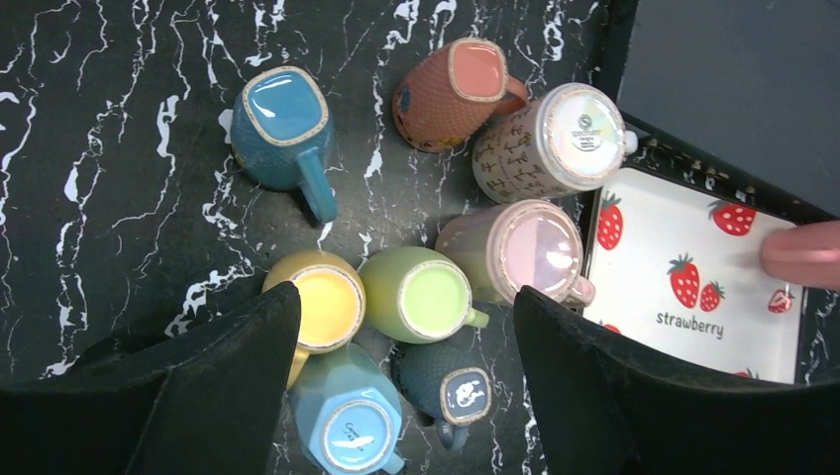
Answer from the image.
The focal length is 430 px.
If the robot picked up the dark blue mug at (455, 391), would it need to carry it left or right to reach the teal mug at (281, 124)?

Left.

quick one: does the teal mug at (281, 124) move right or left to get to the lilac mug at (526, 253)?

Right.

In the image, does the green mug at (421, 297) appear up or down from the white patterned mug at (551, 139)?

Down.

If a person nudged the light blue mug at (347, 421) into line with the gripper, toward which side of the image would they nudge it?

Right.

